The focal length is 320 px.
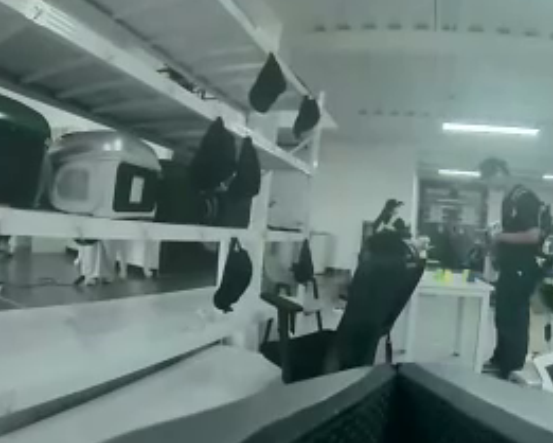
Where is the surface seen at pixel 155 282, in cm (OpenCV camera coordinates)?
(-136.8, 67.6, 369.6)

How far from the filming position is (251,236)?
1511 mm

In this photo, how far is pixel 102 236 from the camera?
2.788 ft

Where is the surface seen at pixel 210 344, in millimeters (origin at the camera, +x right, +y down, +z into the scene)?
(-510, 894, 2375)

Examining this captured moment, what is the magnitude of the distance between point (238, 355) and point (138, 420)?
920 millimetres

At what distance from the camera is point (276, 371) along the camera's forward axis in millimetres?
1986

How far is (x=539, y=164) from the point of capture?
414.0 cm

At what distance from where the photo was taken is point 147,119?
137.0cm

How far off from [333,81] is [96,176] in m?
3.291

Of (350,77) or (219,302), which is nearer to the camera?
(219,302)

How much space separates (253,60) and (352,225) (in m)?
4.076

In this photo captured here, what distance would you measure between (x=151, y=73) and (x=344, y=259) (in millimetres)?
4811

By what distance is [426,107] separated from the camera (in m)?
3.753

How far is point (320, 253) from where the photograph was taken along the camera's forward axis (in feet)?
17.609

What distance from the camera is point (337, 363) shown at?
4.319 ft

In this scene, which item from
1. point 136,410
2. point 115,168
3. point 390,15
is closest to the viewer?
point 115,168

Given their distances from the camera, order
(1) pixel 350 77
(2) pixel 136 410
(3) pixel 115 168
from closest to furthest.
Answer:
1. (3) pixel 115 168
2. (2) pixel 136 410
3. (1) pixel 350 77

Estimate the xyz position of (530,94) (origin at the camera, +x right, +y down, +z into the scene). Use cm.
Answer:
(276.3, -149.6, 267.8)

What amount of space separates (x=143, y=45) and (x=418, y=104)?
3410mm

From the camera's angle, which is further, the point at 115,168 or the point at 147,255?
the point at 147,255

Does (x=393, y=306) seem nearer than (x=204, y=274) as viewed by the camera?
Yes

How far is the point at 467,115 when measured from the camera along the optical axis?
366.1 centimetres

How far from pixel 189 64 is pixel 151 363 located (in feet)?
4.822
